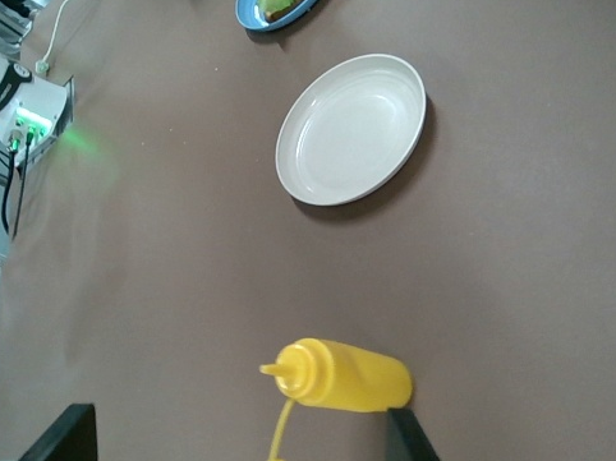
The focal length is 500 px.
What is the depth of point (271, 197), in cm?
64.8
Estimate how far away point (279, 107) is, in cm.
70.7
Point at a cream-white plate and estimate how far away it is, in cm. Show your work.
Location: (349, 133)
Edge pixels: (289, 193), (413, 68)
Span in the image = sqrt((413 - 289)^2 + (193 - 68)^2) = 176 px
True span ≈ 19.9 cm
Distance from the camera = focal length * true span / span in the image = 500 * 19.9 / 176 = 56.5 cm
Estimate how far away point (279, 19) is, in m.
0.76
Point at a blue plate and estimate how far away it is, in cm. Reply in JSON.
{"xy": [251, 18], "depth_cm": 80.1}
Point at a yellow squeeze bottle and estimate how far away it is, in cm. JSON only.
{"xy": [318, 373], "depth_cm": 34.4}
